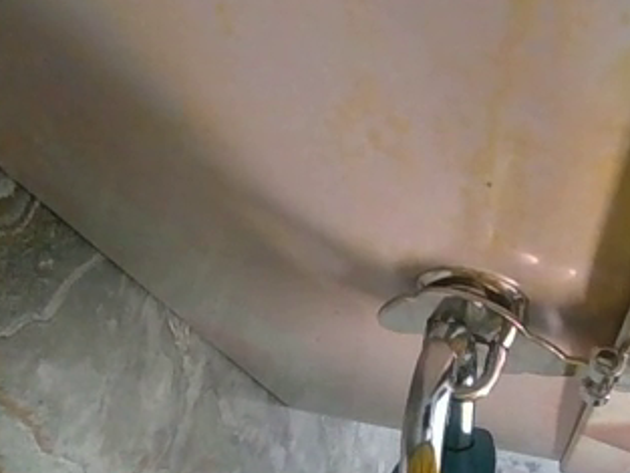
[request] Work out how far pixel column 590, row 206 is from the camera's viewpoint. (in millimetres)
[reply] The depth is 65 mm.
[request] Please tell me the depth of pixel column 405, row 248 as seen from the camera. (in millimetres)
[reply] Roughly 83 mm.
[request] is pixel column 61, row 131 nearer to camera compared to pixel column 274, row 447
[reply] Yes.
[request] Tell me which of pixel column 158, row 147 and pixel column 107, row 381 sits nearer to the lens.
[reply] It looks like pixel column 158, row 147 is nearer.
